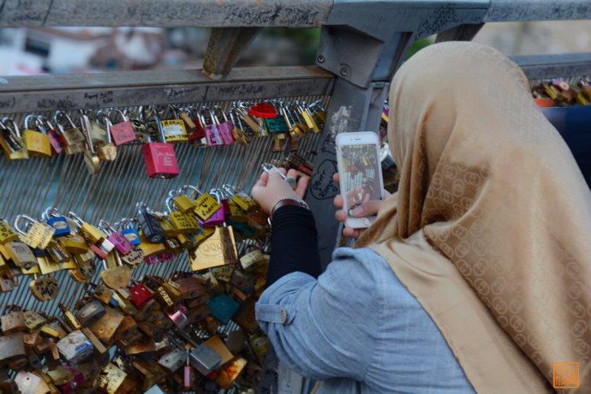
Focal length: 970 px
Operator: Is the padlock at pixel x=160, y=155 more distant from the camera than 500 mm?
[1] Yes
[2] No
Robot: 1
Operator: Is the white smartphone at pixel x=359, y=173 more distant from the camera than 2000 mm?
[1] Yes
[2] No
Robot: 2
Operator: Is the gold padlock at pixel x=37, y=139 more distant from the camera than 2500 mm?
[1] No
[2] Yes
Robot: 1
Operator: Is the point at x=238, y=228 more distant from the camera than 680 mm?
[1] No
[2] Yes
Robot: 2
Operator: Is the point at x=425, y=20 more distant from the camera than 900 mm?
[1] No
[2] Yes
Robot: 2
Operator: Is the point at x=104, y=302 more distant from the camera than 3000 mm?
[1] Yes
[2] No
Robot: 2
